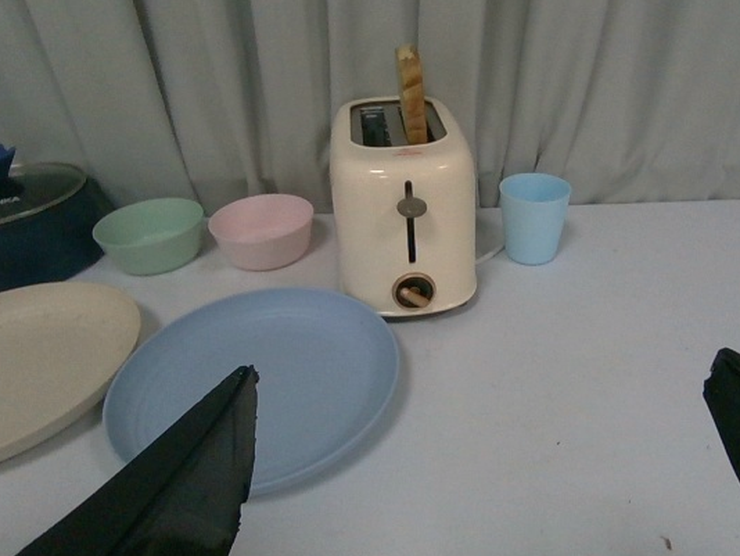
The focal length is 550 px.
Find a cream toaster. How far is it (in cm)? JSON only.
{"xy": [403, 197], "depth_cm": 46.6}
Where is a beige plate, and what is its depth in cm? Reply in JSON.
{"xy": [49, 343], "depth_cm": 51.3}
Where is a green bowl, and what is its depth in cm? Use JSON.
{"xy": [144, 246], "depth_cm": 58.9}
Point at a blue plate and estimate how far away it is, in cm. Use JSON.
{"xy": [323, 352], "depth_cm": 49.2}
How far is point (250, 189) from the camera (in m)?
0.693
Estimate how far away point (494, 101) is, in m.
0.642
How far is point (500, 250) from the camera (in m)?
0.641
